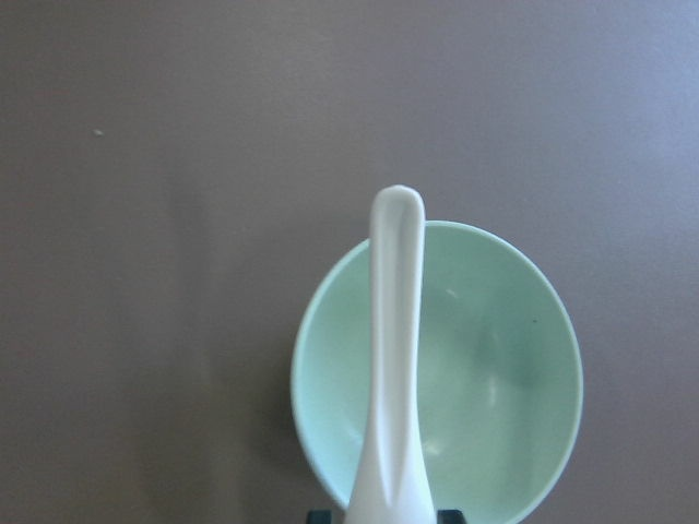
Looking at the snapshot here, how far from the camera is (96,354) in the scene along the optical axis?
23.7 cm

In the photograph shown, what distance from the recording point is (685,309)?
33.6 cm

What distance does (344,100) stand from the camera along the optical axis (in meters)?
0.297

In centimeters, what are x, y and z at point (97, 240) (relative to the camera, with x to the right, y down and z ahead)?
(-12.2, -1.1, 24.6)

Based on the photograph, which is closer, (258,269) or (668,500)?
(258,269)

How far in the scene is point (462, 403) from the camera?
272 millimetres

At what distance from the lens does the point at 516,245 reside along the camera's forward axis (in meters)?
0.309

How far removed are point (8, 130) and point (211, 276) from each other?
11.8 cm

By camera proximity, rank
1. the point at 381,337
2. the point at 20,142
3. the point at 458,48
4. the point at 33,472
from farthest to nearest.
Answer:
the point at 458,48 → the point at 20,142 → the point at 33,472 → the point at 381,337

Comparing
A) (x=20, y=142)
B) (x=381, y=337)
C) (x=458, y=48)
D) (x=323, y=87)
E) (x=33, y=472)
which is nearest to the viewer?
(x=381, y=337)

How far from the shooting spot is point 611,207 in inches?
13.22

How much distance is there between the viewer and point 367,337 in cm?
26.9

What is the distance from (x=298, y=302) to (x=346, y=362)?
1.58 inches

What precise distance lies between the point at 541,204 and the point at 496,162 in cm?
3.9

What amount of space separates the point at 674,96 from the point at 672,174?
0.208ft

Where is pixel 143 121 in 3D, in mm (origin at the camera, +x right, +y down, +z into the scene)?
(-106, -73, 260)

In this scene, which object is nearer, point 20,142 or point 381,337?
point 381,337

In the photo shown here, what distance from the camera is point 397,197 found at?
170mm

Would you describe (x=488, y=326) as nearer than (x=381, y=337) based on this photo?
No

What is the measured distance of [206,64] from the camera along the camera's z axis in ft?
0.901

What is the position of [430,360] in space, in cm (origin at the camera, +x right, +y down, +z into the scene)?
(4.4, 5.2, 27.4)

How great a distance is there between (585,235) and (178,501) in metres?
0.280

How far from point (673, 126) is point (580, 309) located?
0.548 feet
